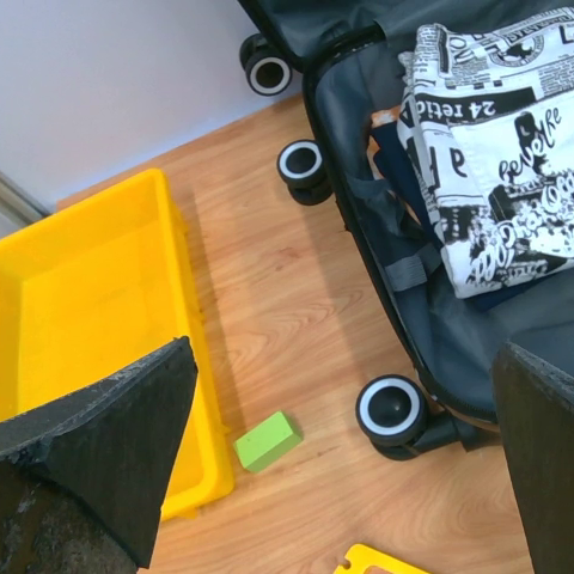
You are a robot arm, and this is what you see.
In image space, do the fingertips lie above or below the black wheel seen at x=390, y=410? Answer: above
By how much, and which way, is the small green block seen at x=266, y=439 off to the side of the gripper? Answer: 2.6 inches to the left
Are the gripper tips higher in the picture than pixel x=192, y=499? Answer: yep
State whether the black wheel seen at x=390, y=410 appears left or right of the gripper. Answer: right
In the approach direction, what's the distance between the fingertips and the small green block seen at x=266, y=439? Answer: 3.6 inches
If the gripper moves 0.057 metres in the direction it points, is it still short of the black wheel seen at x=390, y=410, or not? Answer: yep
